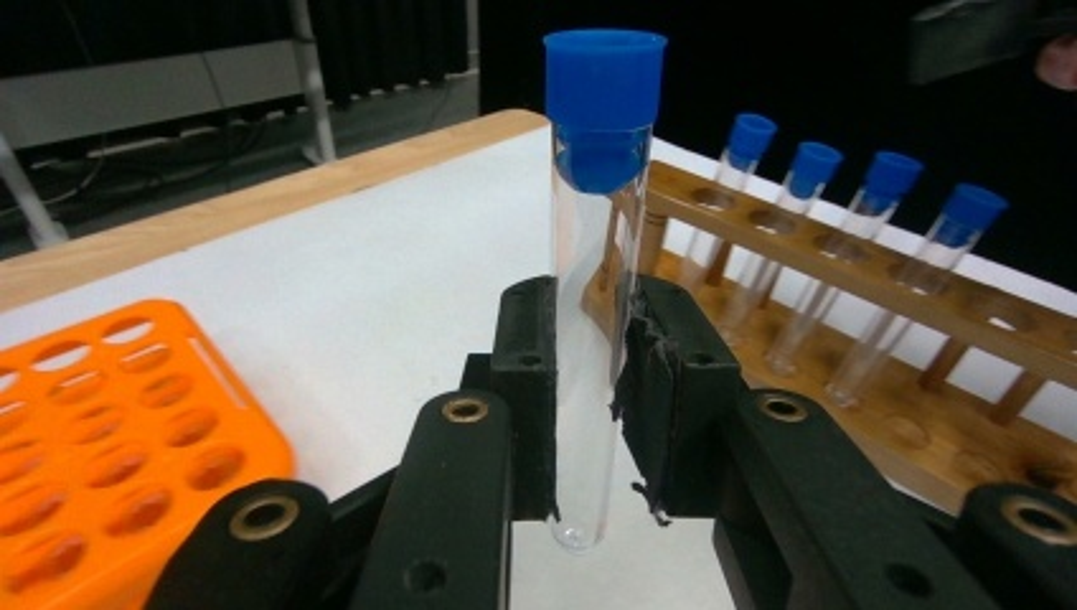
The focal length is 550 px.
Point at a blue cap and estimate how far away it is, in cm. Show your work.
Pixel: (816, 158)
Edges: (805, 197), (822, 146)
Span in pixels = √((822 - 805)² + (197 - 146)²) = 54 px
Actual span ≈ 2.1 cm
Depth = focal length × actual span / span in pixels = 550 × 2.1 / 54 = 21.4 cm
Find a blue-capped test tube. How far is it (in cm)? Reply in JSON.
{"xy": [974, 207], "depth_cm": 19.6}
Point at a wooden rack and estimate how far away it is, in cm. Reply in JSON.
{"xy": [948, 440], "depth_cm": 24.7}
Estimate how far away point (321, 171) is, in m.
0.489
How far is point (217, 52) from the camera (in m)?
1.468
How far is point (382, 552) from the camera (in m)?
0.049
